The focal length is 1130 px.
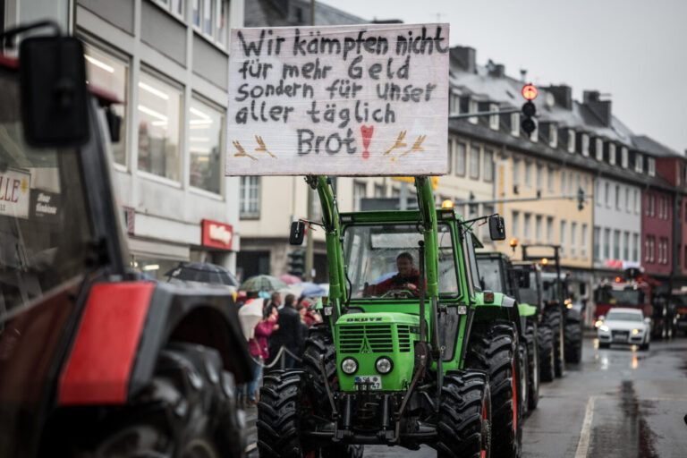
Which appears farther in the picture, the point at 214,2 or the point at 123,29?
the point at 214,2

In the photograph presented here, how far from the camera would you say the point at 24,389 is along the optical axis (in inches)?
161

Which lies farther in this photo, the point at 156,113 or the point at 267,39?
the point at 156,113

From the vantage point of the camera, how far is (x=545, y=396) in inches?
789

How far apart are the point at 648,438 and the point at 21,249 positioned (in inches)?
392

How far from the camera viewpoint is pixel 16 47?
4328 millimetres

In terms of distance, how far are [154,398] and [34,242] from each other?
1.35m

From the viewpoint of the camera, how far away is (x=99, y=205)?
4.50 meters

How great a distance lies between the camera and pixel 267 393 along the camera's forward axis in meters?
9.52

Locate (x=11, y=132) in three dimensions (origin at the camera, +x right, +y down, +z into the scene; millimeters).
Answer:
(-1471, -426, 5004)

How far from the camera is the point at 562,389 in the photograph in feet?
71.5

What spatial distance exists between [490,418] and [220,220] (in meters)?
18.8

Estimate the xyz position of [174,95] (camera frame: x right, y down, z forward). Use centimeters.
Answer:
(-370, -293, 2480)

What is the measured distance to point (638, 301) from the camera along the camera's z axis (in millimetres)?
49594

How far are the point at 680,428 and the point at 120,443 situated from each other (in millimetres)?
12090

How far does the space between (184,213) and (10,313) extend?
2087cm

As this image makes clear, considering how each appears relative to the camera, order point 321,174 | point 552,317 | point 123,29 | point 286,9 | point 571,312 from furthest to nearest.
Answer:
point 286,9 → point 571,312 → point 552,317 → point 123,29 → point 321,174

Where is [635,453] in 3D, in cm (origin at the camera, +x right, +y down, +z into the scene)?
(314, 241, 1216)

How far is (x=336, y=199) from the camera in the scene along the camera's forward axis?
10.0 m

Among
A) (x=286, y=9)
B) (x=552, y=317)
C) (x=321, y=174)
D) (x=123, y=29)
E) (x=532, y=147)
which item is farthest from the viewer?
(x=532, y=147)

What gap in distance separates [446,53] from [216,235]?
62.1 feet

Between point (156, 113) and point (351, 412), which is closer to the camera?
point (351, 412)

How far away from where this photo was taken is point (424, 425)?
9.54 metres
